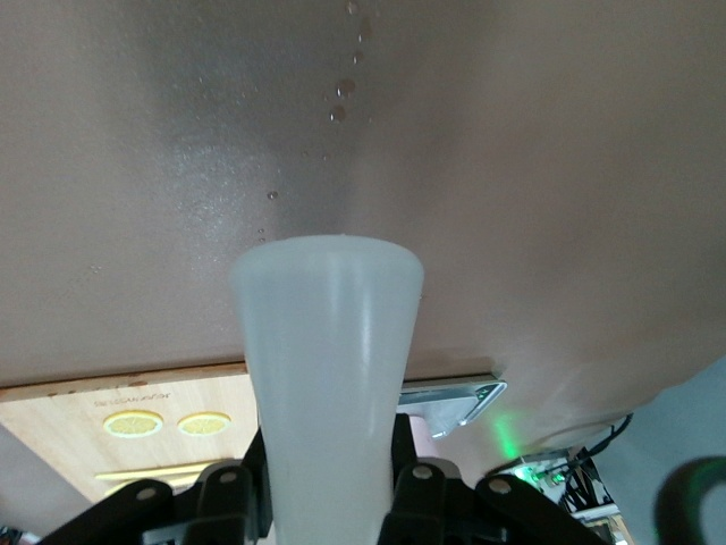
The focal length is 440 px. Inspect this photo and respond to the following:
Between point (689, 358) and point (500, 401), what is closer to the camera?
point (500, 401)

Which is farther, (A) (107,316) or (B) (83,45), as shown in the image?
(A) (107,316)

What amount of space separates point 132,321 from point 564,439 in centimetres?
101.9

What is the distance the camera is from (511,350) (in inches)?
23.01

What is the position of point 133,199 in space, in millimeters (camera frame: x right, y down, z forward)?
(-150, -48, 282)

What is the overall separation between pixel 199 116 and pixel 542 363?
0.580m

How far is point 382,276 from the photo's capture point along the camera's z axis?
0.462 ft

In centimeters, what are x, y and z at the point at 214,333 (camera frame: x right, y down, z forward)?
(-14.2, 5.5, 41.2)

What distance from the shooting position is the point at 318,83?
0.250 m

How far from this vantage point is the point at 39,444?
1.530ft

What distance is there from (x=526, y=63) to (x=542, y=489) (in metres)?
1.081

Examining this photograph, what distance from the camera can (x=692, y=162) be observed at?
374 millimetres

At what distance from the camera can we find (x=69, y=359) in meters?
0.395

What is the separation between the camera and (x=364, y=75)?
0.826 feet

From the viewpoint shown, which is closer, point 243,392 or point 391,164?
point 391,164

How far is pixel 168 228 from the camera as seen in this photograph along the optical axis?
1.007 feet

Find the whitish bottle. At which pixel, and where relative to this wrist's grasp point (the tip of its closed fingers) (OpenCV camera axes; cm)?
[329, 363], offset (0.0, -3.2, -2.9)

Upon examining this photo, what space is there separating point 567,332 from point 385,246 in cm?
51.7
